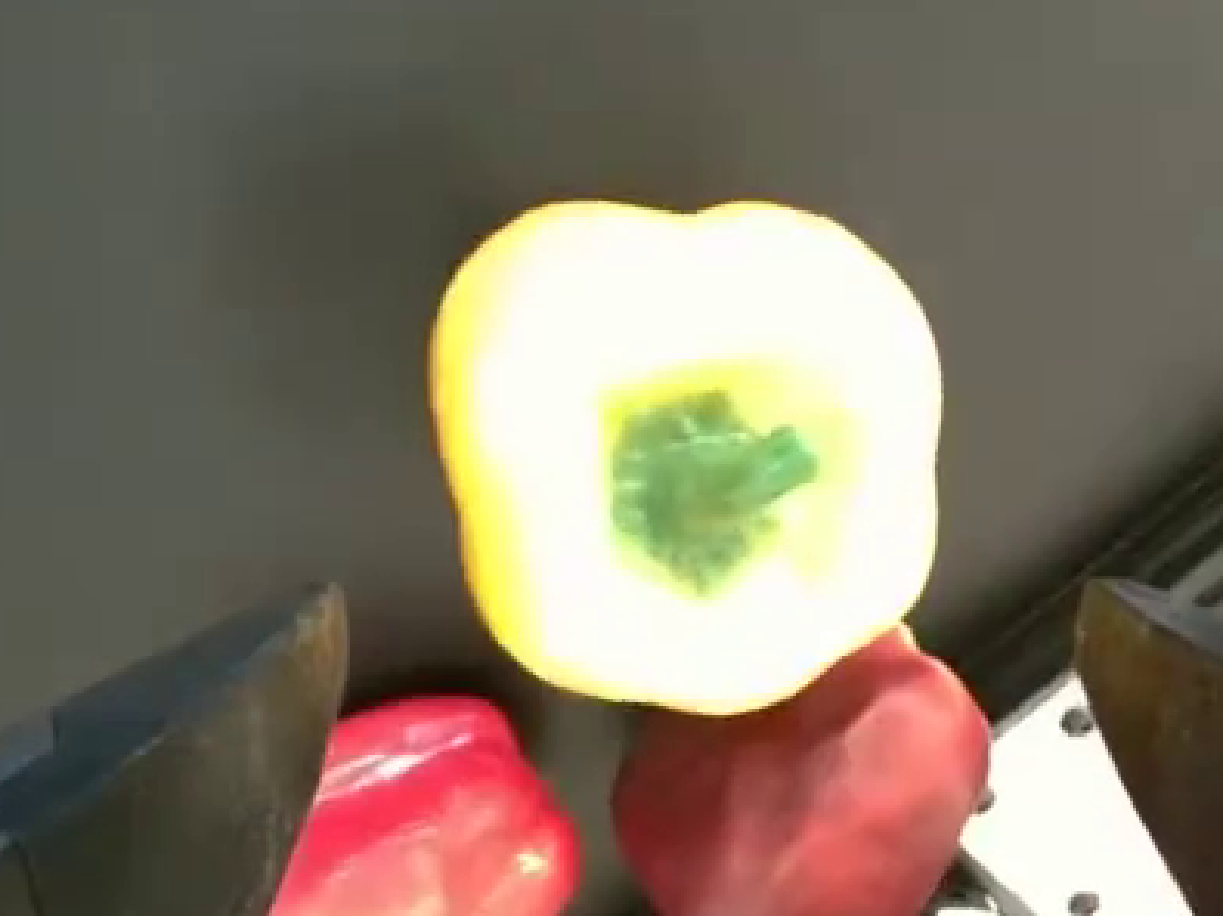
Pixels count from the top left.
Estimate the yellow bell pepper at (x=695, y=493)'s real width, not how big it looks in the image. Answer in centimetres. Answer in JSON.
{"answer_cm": 6.8}
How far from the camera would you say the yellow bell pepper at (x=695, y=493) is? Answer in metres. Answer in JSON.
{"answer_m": 0.133}
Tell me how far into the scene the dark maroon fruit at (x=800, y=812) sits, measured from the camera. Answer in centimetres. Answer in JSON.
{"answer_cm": 18.7}
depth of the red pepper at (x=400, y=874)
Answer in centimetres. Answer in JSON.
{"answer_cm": 18.5}
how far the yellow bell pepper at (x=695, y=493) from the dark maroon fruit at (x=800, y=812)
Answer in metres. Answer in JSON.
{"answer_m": 0.084}
